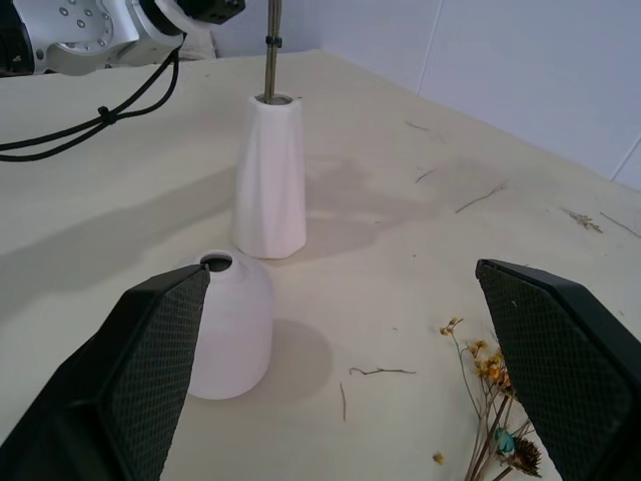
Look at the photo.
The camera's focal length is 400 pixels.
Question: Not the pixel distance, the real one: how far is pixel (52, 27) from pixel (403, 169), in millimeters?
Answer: Around 422 millimeters, point to point.

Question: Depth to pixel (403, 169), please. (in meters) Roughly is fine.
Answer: Pixel (403, 169) sits about 0.55 meters away.

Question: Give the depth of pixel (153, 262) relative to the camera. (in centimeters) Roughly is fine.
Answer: About 36 centimeters.

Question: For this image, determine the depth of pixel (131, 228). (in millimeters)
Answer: 388 millimeters.

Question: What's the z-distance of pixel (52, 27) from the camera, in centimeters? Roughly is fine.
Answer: Maybe 24 centimeters.

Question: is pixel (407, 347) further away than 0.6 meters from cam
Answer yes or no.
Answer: no

